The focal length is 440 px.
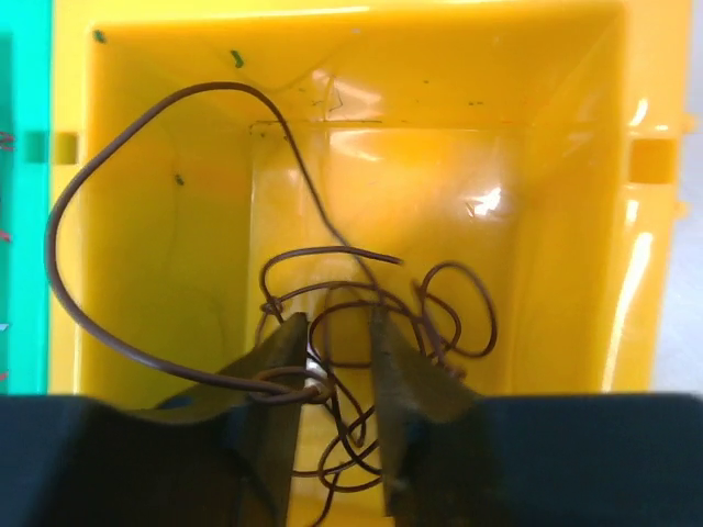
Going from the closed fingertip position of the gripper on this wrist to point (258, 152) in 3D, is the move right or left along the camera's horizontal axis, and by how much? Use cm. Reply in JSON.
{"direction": "left", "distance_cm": 2.9}

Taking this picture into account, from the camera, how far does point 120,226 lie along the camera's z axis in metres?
0.094

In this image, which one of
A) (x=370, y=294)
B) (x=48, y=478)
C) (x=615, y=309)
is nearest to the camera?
(x=48, y=478)

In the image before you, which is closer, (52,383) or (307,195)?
(52,383)

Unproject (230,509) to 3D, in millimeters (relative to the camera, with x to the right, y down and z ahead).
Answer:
(-19, 37, 65)

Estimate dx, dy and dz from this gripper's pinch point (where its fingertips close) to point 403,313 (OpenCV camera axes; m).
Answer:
(0.023, -0.003, 0.002)

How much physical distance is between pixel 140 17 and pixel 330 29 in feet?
0.126

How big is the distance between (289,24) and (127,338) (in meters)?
0.077

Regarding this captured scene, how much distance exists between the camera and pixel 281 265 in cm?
16.0

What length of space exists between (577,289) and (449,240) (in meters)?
0.056

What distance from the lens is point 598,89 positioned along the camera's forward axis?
0.292ft

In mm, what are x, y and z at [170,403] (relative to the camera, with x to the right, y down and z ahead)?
(-32, 24, 75)

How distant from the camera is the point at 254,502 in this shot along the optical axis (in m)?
0.072

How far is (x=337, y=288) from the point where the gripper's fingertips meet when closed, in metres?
0.014

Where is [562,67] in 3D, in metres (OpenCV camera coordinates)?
(0.049, -0.047, 0.100)

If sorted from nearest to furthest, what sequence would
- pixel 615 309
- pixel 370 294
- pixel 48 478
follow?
1. pixel 48 478
2. pixel 615 309
3. pixel 370 294

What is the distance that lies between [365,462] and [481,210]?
0.325 feet

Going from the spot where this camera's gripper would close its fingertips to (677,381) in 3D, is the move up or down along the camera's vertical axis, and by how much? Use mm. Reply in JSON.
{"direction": "down", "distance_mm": 19}

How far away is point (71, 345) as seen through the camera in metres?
0.091

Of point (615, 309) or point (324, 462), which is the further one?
point (324, 462)

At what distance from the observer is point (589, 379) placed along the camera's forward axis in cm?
8.5

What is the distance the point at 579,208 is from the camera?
9.8cm

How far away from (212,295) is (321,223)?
1.82 inches

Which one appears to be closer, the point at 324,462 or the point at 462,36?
the point at 462,36

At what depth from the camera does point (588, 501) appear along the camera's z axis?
2.9 cm

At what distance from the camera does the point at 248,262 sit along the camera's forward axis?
6.24 inches

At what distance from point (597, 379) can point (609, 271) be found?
0.021m
